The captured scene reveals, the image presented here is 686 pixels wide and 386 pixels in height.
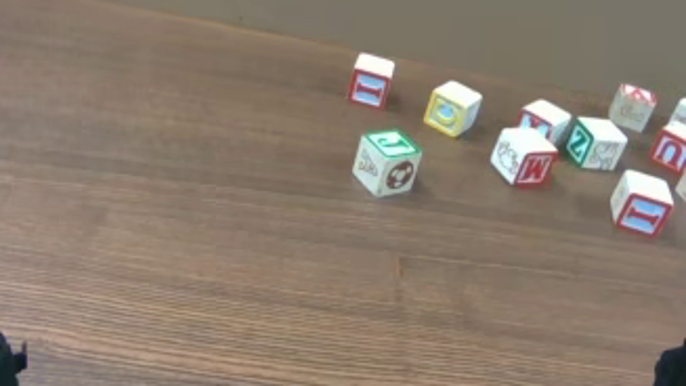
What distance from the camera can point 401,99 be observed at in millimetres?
556

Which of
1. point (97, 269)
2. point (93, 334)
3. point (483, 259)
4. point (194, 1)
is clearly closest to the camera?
point (93, 334)

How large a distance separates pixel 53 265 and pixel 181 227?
0.224 ft

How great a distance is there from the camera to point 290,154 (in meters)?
0.455

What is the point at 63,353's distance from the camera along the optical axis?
29.7 cm

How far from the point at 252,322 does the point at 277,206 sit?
92 mm

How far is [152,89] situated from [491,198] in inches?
9.88

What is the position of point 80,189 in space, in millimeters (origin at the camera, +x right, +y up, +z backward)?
(-146, 2, -383)

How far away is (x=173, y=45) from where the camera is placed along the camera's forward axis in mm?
547

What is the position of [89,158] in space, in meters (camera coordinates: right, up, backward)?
(-0.151, 0.021, -0.407)

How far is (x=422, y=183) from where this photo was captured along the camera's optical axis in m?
0.460

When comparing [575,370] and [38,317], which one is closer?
[38,317]

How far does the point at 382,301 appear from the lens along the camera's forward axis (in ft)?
1.188

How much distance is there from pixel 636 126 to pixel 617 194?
155mm

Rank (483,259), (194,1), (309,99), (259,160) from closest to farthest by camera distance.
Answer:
(483,259), (259,160), (309,99), (194,1)

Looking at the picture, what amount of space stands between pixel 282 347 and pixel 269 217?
95 millimetres

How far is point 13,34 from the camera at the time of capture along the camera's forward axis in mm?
508

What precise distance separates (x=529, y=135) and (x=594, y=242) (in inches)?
3.43

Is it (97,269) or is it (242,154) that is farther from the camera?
(242,154)

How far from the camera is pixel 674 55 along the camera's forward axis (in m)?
0.629

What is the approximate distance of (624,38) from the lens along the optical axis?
619 millimetres

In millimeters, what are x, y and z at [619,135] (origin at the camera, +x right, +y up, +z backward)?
(212, 44, -516)

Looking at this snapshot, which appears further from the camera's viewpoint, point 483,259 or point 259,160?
point 259,160
